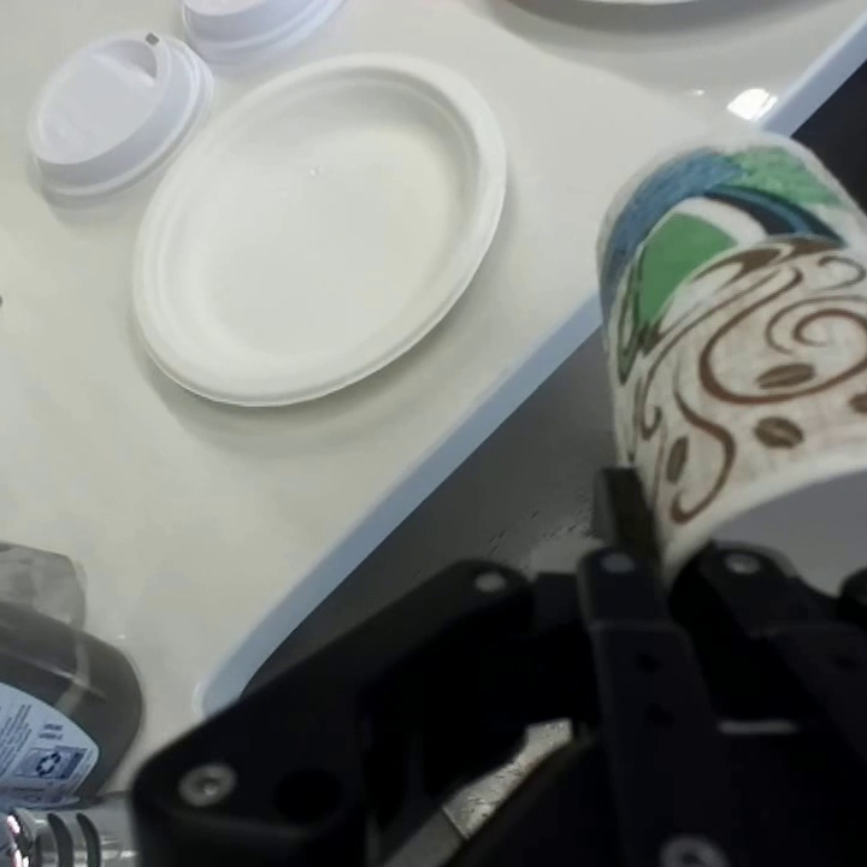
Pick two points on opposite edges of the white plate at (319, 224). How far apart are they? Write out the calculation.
True span ≈ 15.1 cm
Edges: (154, 360), (482, 100)
Apparent span = √((482 - 154)² + (360 - 100)²) = 419 px
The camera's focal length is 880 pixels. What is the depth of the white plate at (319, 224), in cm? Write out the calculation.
Distance = focal length · true span / apparent span = 880 · 15.1 / 419 = 31.7 cm
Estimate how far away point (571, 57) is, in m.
0.33
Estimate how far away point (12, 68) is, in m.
0.45
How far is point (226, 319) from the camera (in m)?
0.33
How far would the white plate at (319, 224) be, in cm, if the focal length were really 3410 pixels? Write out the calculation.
Distance = focal length · true span / apparent span = 3410 · 15.1 / 419 = 122.9 cm
